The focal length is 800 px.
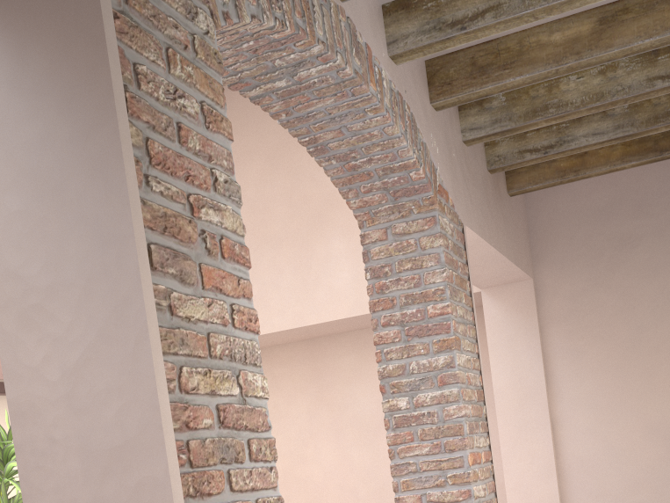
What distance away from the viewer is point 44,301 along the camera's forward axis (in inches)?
68.5

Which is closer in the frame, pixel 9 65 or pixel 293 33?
pixel 9 65

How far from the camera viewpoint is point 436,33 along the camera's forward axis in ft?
11.2

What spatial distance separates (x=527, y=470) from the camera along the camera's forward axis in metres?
5.54

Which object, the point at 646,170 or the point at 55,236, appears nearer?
the point at 55,236

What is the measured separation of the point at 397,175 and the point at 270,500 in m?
2.08

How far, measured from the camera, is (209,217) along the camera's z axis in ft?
6.39

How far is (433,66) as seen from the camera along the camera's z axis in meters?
4.00

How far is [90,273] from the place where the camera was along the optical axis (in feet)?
5.57

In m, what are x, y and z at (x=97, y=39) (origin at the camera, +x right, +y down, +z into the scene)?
(-0.45, -0.39, 1.77)

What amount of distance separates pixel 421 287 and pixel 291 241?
310 centimetres

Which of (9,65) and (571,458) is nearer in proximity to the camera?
(9,65)

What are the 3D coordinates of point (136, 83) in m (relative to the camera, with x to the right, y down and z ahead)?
(-0.40, -0.32, 1.83)

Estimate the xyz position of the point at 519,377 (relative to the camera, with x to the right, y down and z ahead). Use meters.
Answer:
(1.33, 0.87, 5.70)

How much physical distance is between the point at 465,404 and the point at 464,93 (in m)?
1.39

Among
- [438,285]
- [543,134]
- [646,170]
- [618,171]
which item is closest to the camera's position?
[438,285]

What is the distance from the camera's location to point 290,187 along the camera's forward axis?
6834 mm

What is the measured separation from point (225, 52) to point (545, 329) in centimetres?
373

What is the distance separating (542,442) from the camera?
5.54 m

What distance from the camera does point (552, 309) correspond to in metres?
5.77

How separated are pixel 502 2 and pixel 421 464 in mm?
1886

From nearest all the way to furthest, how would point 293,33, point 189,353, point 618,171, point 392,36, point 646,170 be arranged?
point 189,353 → point 293,33 → point 392,36 → point 618,171 → point 646,170

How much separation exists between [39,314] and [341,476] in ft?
18.2
